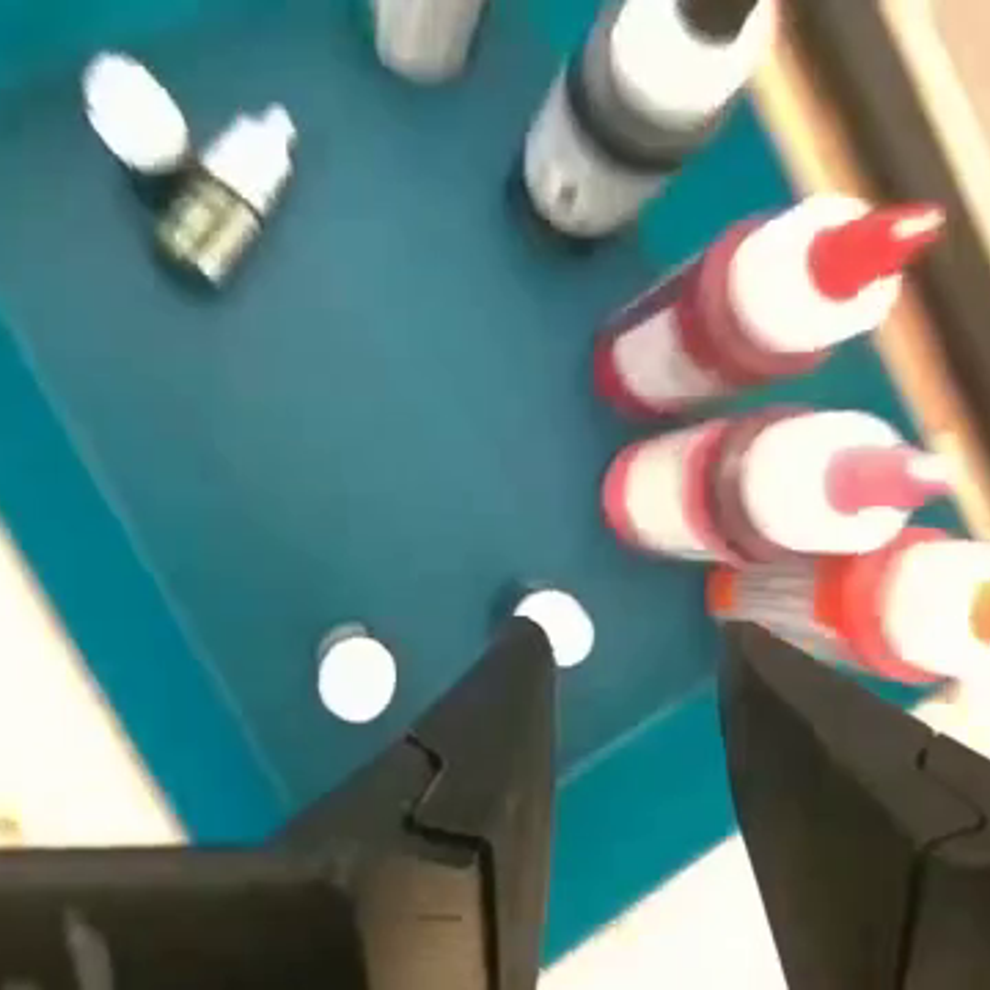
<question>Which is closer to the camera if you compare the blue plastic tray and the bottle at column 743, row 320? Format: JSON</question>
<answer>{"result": "bottle"}</answer>
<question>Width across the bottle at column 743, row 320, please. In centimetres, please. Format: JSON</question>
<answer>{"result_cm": 3.3}</answer>
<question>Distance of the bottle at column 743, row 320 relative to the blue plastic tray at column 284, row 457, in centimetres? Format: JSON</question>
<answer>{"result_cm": 12.7}</answer>
